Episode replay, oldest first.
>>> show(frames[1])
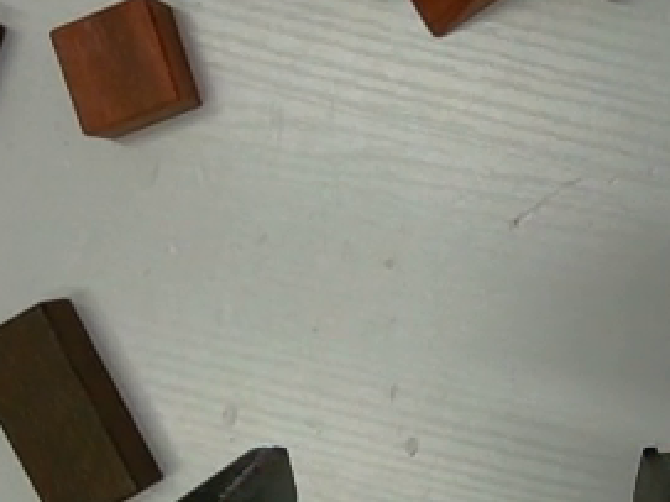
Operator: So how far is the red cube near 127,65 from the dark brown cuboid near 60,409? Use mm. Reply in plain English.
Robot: About 95 mm, straight-line.
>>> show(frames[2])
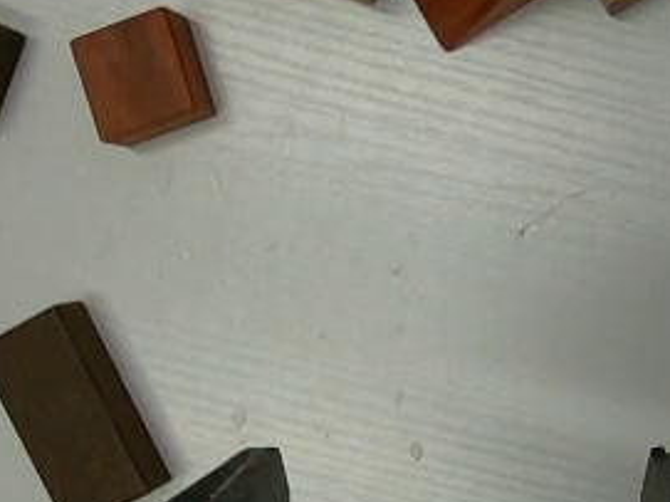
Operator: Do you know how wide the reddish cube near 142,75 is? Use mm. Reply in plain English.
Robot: 33 mm
